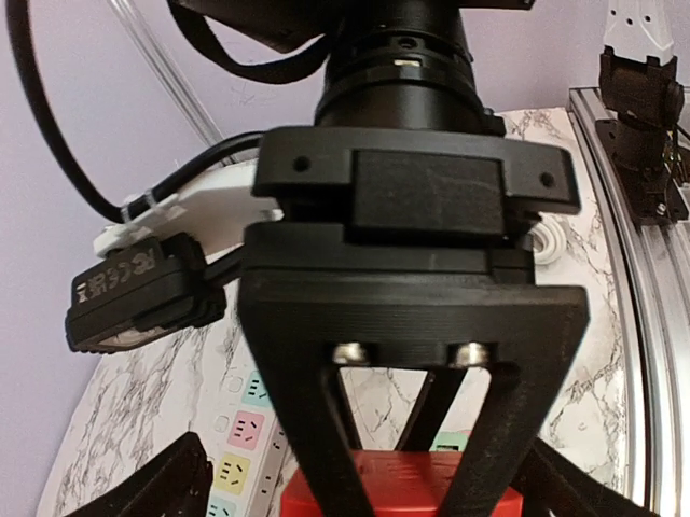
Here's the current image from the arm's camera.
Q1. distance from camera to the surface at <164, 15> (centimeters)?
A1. 53.4

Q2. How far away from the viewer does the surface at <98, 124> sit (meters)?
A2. 0.520

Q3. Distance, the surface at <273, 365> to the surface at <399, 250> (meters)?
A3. 0.029

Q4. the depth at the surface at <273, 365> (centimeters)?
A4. 6.1

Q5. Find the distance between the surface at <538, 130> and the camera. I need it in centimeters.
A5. 44.5

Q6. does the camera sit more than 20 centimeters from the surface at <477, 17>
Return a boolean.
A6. true

